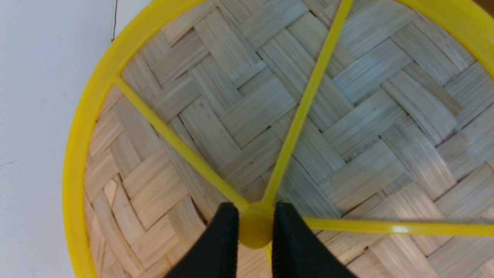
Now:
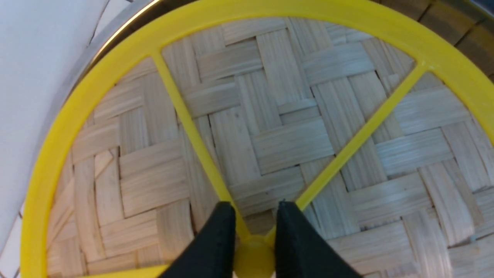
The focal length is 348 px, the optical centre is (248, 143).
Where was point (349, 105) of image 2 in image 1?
[296, 53]
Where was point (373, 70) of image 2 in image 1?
[308, 10]
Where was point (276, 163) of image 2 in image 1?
[248, 133]
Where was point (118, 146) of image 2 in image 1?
[117, 172]
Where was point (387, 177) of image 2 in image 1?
[354, 105]
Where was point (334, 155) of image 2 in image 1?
[297, 104]
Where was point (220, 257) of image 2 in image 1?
on the gripper
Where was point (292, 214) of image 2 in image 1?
on the gripper
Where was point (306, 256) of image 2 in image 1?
on the gripper
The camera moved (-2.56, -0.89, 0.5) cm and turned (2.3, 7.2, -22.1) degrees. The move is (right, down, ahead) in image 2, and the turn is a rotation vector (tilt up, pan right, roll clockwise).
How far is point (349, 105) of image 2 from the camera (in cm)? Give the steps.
Match in image 1: (296, 53)
Lens distortion: small
Without the rotation = (296, 53) rotated by (-2.3, -7.2, 22.1) degrees = (280, 84)
Disparity in x = 280 - 349 = -69 px
Pixels from centre = 280 - 248 = 32 px
Depth = (focal length × move right - pixels from centre × move ahead) / disparity = (348 × (-2.56) - 32 × 0.5) / (-69) = (-890.88 - 16) / (-69) = -906.88 / (-69) = 13.1 cm
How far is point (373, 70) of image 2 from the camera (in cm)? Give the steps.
Match in image 1: (308, 10)
Lens distortion: small
Without the rotation = (308, 10) rotated by (-2.3, -7.2, 22.1) degrees = (305, 51)
Disparity in x = 305 - 373 = -68 px
Pixels from centre = 305 - 248 = 57 px
Depth = (focal length × move right - pixels from centre × move ahead) / disparity = (348 × (-2.56) - 57 × 0.5) / (-68) = (-890.88 - 28.5) / (-68) = -919.38 / (-68) = 13.5 cm
